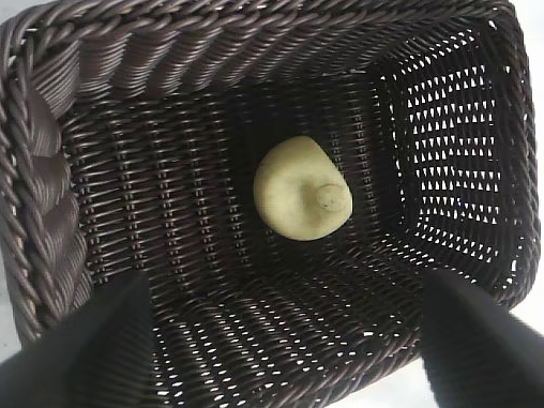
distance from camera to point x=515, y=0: 44 cm
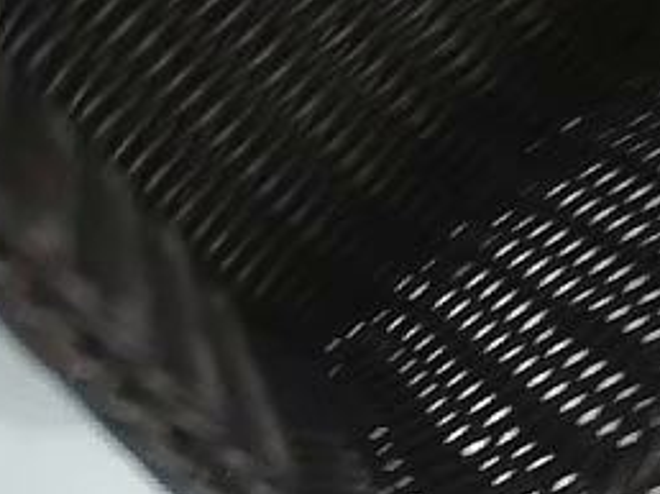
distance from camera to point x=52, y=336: 21 cm
